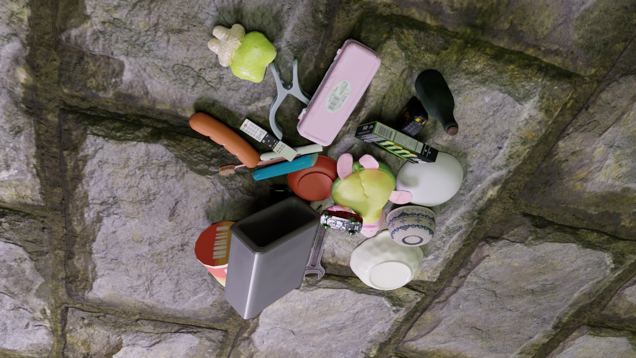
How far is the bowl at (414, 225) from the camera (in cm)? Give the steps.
Opposite edges: (387, 225), (435, 225)
True size across the view: about 11.1 cm
Apparent size = 435 - 387 = 48 px
Focal length: about 460 px
Distance = focal length * true size / apparent size = 460 * 11.1 / 48 = 106.4 cm
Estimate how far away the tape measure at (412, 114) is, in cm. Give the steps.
Opposite edges: (420, 100), (399, 130)
True size across the view: about 7.0 cm
Apparent size = sqrt((420 - 399)^2 + (130 - 100)^2) = 37 px
Distance = focal length * true size / apparent size = 460 * 7.0 / 37 = 87.0 cm
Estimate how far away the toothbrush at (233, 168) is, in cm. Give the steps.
Opposite edges: (219, 171), (283, 158)
True size across the view: about 14.1 cm
Apparent size = sqrt((283 - 219)^2 + (171 - 158)^2) = 65 px
Distance = focal length * true size / apparent size = 460 * 14.1 / 65 = 99.8 cm
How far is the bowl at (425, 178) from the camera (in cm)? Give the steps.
Opposite edges: (395, 178), (463, 178)
True size across the view: about 14.9 cm
Apparent size = 463 - 395 = 68 px
Distance = focal length * true size / apparent size = 460 * 14.9 / 68 = 100.8 cm
